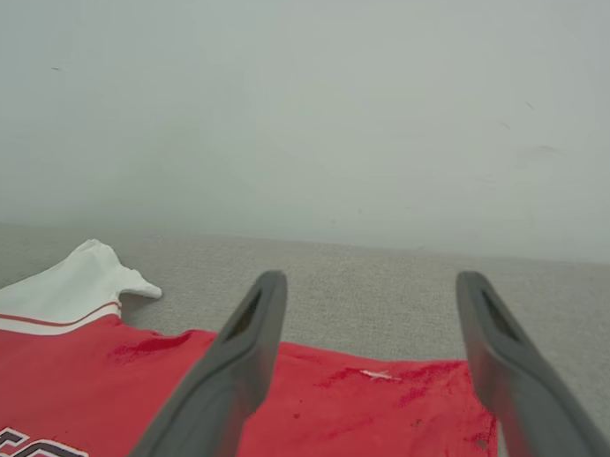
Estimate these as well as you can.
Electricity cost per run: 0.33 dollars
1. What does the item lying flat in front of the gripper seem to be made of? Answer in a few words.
Fabric
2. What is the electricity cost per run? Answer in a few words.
0.33 dollars
3. What is the distance between the camera and the point at <586, 225>? Tell me briefly.
Estimated at 52.7 centimeters.
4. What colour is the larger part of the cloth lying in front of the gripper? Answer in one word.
Red
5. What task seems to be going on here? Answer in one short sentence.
The gripper seems to be about to handle or fold a piece of clothing.
6. How much distance separates the camera from the white wall at <369, 79>? Tell me briefly.
Estimated at 53.5 centimeters.
